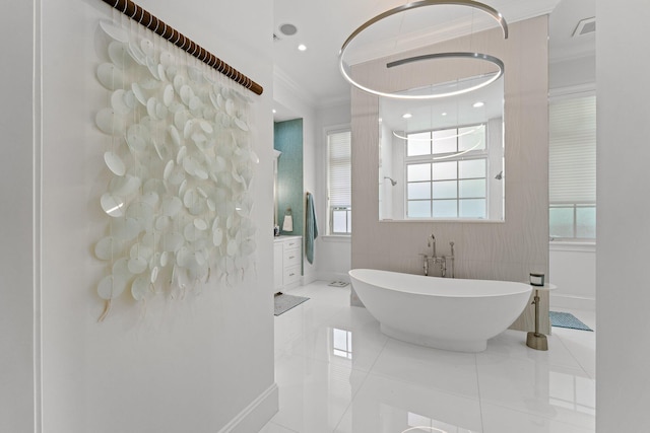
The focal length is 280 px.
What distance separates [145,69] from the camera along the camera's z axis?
3.21 feet

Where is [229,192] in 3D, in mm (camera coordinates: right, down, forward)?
(-461, -117, 1340)

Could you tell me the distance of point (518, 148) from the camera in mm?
2814

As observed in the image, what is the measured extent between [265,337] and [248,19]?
5.82 feet

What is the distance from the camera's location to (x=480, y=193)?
3199 mm

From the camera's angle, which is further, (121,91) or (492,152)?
(492,152)

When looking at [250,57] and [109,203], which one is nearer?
[109,203]

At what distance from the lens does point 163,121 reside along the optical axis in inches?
40.8

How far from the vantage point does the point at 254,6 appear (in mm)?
1545

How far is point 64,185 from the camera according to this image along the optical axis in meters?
0.79

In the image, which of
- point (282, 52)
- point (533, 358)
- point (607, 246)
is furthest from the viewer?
point (282, 52)

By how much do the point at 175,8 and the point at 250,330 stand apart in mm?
1518

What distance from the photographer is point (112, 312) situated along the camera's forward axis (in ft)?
2.99

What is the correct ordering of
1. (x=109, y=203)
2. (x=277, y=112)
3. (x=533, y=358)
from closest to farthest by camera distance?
1. (x=109, y=203)
2. (x=533, y=358)
3. (x=277, y=112)

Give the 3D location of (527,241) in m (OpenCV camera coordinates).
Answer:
(2.01, 0.25, 2.77)

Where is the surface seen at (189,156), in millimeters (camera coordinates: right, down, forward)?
(-550, -243, 1133)

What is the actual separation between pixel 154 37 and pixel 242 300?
3.93ft

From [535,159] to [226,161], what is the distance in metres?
2.92

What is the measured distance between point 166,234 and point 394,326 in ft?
7.02

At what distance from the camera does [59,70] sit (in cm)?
78

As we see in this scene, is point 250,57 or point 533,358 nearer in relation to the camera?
point 250,57

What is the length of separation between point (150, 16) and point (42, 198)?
2.33ft

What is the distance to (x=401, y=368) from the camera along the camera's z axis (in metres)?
2.13
